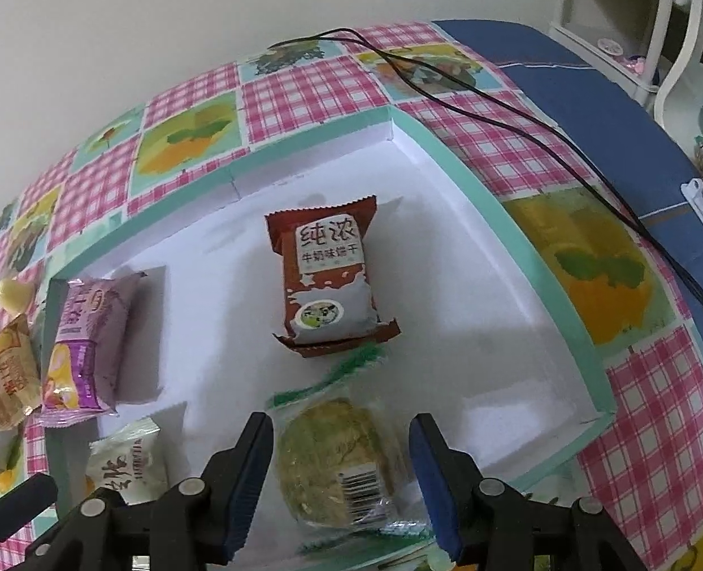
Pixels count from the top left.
- depth at the green-edged cookie packet at (337,462): 12.5 cm.
- closer to viewer the point at (103,198) vs the point at (261,53): The point at (103,198).
- the point at (525,194)/the point at (439,461) farther from lens: The point at (525,194).
- the point at (470,293) observed depth: 17.6 cm.
